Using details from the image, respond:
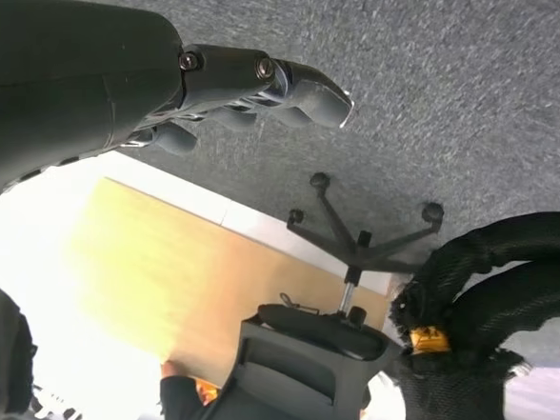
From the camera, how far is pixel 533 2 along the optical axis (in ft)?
2.25

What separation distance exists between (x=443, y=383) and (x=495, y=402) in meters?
0.01

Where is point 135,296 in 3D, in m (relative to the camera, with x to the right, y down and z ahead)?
(-0.591, 0.354, 1.623)

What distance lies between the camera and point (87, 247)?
64.17 inches

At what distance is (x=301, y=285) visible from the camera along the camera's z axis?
170.6 centimetres

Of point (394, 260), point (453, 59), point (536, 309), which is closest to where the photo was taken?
point (536, 309)

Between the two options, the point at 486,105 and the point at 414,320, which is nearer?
the point at 414,320

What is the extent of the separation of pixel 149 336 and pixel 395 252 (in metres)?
0.99

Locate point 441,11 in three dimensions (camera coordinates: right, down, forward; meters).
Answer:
(0.274, -0.340, 0.733)

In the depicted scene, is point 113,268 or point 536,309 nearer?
point 536,309

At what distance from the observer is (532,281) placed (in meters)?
0.12

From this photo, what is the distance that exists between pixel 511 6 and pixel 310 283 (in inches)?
48.01

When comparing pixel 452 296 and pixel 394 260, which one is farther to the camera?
pixel 394 260

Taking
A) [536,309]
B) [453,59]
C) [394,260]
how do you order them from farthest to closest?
[394,260] > [453,59] > [536,309]

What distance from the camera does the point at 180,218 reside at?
1696 millimetres

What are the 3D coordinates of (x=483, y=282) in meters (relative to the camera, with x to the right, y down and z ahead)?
(0.060, 0.022, 0.130)

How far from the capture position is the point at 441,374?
0.12 meters

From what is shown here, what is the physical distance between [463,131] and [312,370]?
0.63m

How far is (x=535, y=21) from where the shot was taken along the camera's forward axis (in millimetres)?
711

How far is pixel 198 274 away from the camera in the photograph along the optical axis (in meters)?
1.67

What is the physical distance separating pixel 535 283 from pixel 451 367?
3.3cm

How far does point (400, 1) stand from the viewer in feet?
2.41

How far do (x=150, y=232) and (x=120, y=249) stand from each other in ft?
0.46
